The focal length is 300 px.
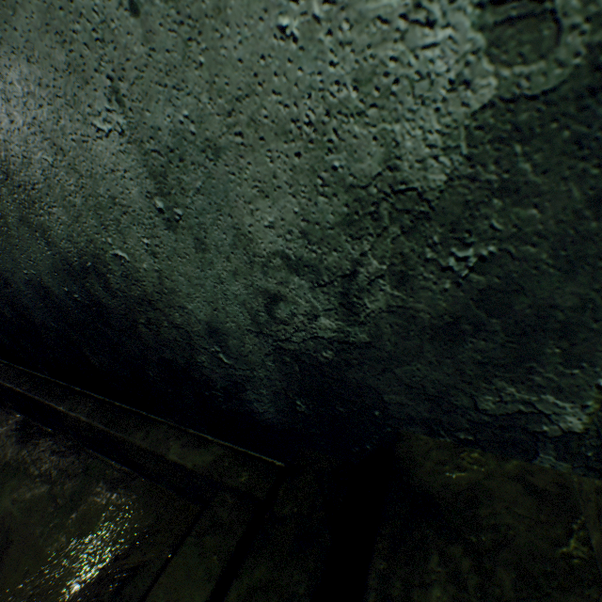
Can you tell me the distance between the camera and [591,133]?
297mm

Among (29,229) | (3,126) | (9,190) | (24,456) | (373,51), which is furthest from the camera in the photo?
(24,456)

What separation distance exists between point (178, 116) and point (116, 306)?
585 millimetres

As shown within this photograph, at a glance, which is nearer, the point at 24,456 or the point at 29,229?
the point at 29,229

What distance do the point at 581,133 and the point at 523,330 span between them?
9.4 inches

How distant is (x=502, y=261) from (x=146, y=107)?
59 centimetres

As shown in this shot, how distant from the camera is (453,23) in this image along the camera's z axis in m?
0.30

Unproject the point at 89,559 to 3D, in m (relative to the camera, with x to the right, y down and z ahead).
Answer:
(-0.71, 0.87, 1.01)

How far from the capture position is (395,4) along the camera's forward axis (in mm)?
312

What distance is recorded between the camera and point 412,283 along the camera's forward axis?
0.45m

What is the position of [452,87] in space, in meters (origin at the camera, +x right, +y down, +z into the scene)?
(0.16, -0.23, 0.32)

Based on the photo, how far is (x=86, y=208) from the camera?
0.70m

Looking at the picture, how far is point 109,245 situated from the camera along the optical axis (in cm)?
73

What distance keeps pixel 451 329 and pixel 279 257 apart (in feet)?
0.99

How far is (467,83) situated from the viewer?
0.32 metres

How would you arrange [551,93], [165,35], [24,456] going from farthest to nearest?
1. [24,456]
2. [165,35]
3. [551,93]

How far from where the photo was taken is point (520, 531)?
43 centimetres

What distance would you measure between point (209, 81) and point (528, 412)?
0.69m

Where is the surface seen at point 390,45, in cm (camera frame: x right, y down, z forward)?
(10, -28, 33)

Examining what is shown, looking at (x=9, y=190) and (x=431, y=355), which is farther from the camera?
(x=9, y=190)

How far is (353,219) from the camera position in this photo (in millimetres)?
440

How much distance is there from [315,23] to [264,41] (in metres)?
0.07

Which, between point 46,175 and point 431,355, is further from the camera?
point 46,175
